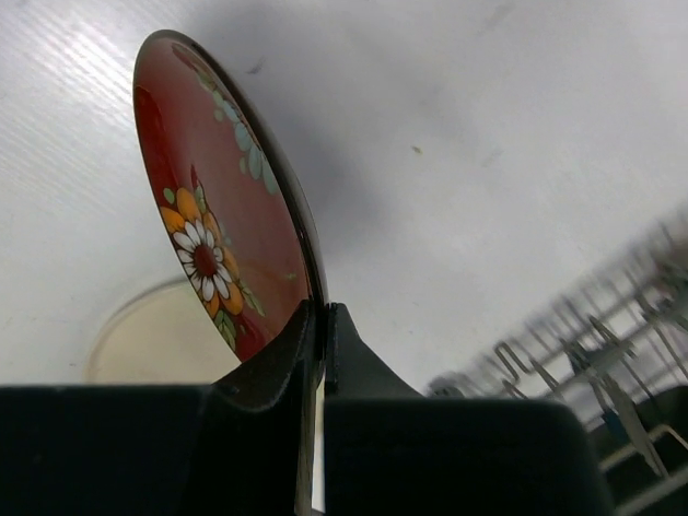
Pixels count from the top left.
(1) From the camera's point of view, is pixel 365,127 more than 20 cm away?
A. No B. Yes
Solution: B
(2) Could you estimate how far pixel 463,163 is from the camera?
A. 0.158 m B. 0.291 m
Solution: B
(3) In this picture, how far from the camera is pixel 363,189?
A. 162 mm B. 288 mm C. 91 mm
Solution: B
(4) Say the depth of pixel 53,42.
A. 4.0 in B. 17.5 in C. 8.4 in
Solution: C
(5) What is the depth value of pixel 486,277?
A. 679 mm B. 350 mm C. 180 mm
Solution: B
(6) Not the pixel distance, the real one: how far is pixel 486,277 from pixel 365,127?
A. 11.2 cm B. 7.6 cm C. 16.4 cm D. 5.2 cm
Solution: C
